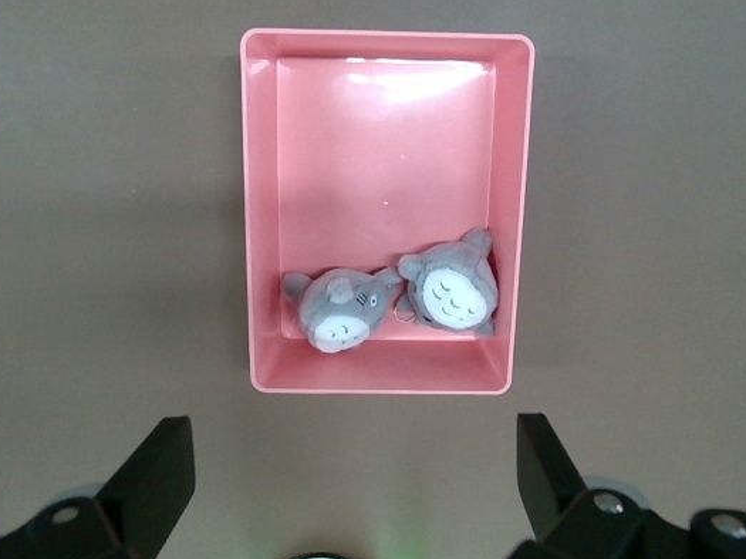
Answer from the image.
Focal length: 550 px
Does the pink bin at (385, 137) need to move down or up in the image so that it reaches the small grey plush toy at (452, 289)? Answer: Down.
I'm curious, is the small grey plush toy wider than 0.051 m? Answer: Yes.
